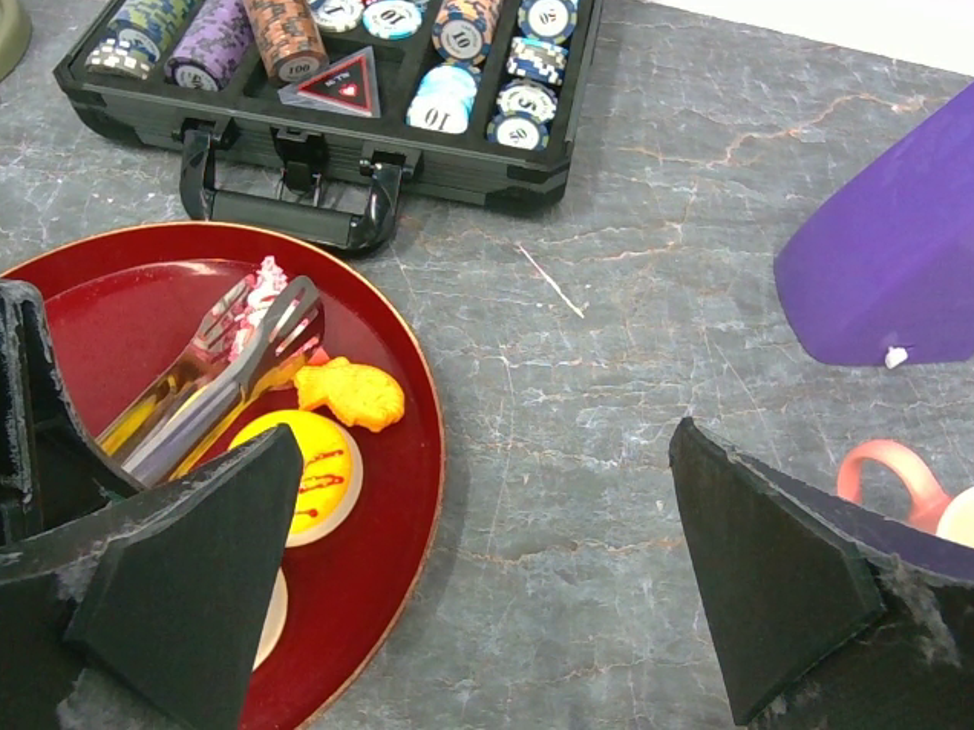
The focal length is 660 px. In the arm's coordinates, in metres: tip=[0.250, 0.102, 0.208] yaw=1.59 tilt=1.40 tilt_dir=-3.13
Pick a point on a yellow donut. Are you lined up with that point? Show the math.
Yellow donut: pixel (330, 450)
Spot straight below the gripper: (470, 598)
Gap right in the picture ~ -0.070 m
Gap up in the picture ~ 0.062 m
Picture right, in the arm's axes = (cos(yaw), sin(yaw)) = (cos(1.59), sin(1.59)) = (-0.019, 1.000)
Picture up, in the arm's axes = (-sin(yaw), cos(yaw)) = (-1.000, -0.019)
Move = gap right * picture right + gap up * picture up = -0.070 * (-0.019, 1.000) + 0.062 * (-1.000, -0.019) = (-0.061, -0.071) m
Goal = tip + move = (0.250, 0.102) + (-0.061, -0.071) = (0.189, 0.031) m
Distance to move = sqrt((-0.061)**2 + (-0.071)**2) = 0.094 m
Lined up (within 0.02 m)? 0.094 >= 0.02, so no
